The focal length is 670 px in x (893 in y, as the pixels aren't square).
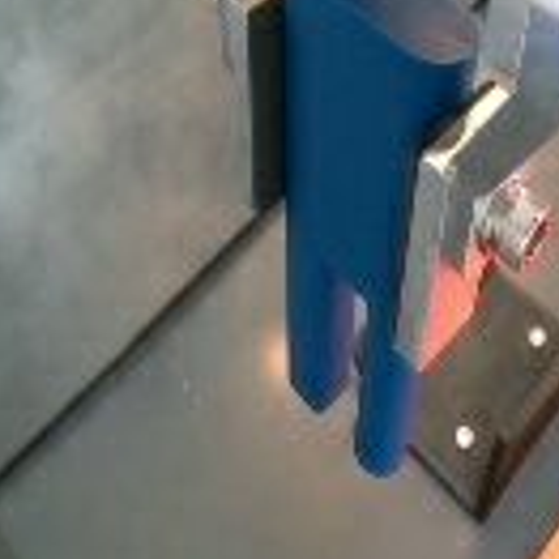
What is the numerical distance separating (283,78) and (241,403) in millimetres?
300

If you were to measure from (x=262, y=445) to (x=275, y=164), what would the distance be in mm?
276

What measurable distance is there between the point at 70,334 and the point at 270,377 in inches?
5.10

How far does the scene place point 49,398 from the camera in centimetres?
42.4

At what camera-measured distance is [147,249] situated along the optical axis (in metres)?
0.455

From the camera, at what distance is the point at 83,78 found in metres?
0.444

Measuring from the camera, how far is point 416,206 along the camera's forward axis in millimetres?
120

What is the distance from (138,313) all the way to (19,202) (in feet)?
0.292

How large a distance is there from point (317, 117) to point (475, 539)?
0.289 meters

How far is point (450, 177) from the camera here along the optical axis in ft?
0.362

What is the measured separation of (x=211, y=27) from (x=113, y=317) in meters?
0.166

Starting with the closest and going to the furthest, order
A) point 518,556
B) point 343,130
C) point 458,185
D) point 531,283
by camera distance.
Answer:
point 458,185
point 343,130
point 518,556
point 531,283

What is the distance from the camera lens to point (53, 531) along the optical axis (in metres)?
0.397

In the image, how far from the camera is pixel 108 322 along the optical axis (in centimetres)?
44.2

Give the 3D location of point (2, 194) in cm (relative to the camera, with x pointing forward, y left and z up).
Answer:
(42.0, 16.9, 3.8)

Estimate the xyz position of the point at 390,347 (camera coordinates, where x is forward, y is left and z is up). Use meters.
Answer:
(0.155, -0.026, -0.012)

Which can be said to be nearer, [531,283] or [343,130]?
[343,130]

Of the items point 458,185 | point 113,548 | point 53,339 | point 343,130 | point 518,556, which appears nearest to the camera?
point 458,185

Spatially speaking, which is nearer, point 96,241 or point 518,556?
point 518,556

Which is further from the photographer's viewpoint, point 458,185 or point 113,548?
point 113,548

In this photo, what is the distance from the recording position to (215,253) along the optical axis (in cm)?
47.7

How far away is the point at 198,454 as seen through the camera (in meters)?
0.413

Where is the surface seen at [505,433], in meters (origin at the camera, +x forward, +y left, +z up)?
(0.322, -0.112, -0.057)
